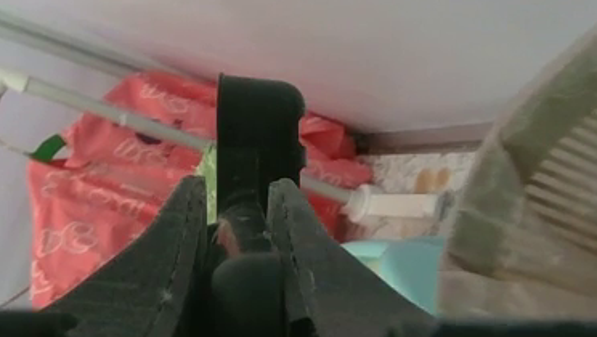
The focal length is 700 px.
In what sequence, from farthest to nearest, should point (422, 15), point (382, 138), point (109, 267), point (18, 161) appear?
point (382, 138) > point (18, 161) > point (422, 15) > point (109, 267)

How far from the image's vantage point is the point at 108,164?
0.882 m

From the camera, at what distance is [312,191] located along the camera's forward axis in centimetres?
96.8

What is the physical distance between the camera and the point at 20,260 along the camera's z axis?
0.975 meters

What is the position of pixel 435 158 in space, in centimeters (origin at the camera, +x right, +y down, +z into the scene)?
(17.1, -1.5, 89.2)

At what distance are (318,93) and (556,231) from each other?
0.649 m

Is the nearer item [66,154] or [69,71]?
[66,154]

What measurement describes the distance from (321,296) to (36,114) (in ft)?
3.185

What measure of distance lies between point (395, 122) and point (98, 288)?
89.4 cm

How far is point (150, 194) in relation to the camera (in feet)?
2.916

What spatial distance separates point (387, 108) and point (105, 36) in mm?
390

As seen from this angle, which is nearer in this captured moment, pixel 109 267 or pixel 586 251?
pixel 109 267

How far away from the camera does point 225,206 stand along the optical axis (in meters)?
0.153

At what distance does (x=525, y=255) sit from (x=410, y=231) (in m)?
0.624

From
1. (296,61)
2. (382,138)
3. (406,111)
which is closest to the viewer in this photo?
(296,61)

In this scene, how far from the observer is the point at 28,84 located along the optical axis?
0.820 meters

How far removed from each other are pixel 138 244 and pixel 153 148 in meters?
0.820

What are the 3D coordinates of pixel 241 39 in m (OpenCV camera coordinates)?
(-0.064, -0.144, 0.763)

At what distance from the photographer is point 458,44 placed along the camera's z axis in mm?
608

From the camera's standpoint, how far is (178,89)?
38.13 inches

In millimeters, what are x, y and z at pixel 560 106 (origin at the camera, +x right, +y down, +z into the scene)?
(95, -23, 259)

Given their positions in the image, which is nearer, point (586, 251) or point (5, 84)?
point (586, 251)

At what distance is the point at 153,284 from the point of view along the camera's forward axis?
0.090 meters
